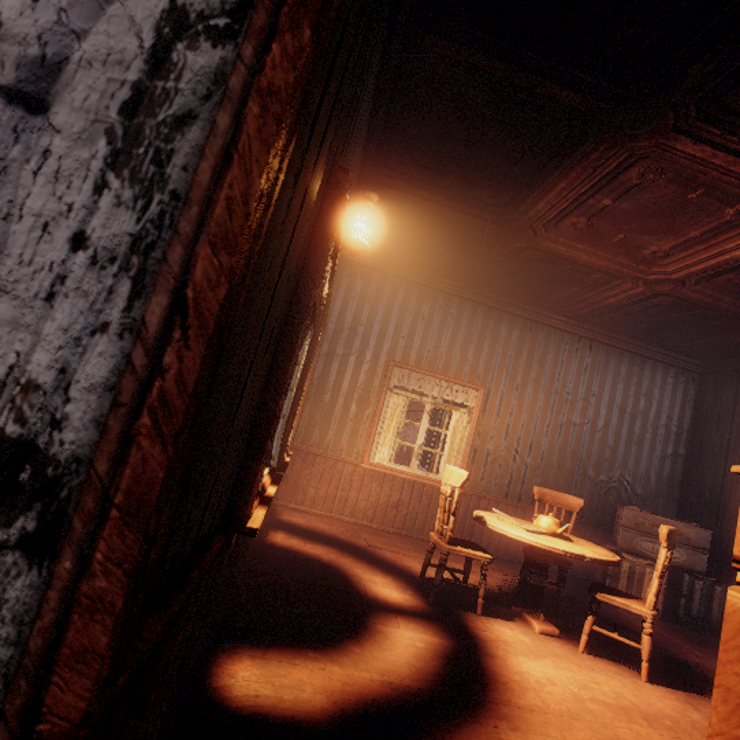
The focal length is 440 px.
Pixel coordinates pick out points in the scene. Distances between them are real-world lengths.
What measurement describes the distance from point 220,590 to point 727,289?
588cm

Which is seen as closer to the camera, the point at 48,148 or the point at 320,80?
the point at 48,148

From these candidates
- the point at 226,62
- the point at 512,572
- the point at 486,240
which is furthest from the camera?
the point at 512,572

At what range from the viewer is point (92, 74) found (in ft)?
1.50

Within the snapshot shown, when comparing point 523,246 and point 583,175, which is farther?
point 523,246

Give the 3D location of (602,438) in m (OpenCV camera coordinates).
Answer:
(3.84, 1.12, 7.08)

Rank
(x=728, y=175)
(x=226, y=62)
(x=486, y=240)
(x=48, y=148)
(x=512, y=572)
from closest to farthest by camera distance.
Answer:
(x=48, y=148), (x=226, y=62), (x=728, y=175), (x=486, y=240), (x=512, y=572)

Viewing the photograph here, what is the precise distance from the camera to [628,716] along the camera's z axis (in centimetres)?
281

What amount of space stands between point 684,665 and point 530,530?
1.94m

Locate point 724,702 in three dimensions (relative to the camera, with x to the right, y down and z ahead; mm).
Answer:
(1534, 1437, 1844)

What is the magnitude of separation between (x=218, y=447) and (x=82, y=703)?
789mm

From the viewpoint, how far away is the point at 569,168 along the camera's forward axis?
3.72 metres

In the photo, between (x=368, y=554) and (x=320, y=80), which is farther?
(x=368, y=554)

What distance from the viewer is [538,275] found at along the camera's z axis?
19.3ft

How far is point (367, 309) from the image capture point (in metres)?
6.78

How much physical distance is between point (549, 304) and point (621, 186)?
311cm

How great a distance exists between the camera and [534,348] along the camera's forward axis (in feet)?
23.2

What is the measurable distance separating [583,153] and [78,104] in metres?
3.96

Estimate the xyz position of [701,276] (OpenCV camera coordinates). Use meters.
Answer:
(3.72, -1.04, 4.78)

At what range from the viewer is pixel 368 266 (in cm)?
676

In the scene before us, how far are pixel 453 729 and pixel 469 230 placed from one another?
4680mm

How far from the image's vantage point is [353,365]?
262 inches

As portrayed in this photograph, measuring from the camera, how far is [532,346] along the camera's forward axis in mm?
7076
